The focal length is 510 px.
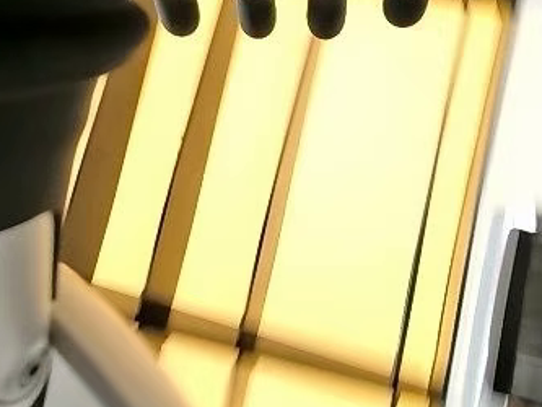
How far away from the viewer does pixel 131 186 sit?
910mm

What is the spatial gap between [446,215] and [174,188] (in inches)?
17.56

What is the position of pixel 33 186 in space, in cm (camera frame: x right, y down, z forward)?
(-3.1, -0.2, 6.6)

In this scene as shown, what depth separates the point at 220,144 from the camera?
871mm

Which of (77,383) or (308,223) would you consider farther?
(308,223)

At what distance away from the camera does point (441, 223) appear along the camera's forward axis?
0.79m

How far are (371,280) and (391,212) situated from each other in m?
0.11

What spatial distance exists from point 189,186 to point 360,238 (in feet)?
0.99

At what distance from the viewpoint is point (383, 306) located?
0.81m

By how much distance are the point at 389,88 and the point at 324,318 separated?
374mm

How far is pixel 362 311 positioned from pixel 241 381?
0.23 m

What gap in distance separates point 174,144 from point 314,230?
28.5cm

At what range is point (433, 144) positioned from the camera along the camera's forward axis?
784 mm

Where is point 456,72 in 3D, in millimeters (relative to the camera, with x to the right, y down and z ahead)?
(280, -199, 775)

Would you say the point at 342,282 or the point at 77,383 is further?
the point at 342,282

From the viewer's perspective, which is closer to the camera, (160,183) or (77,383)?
(77,383)

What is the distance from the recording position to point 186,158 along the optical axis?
886 millimetres

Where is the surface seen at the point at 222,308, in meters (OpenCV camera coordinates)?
(-0.082, 0.174, 0.876)

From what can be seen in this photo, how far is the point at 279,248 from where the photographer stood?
2.789ft

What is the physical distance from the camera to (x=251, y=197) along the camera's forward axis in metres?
0.86

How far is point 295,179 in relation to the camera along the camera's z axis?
840mm
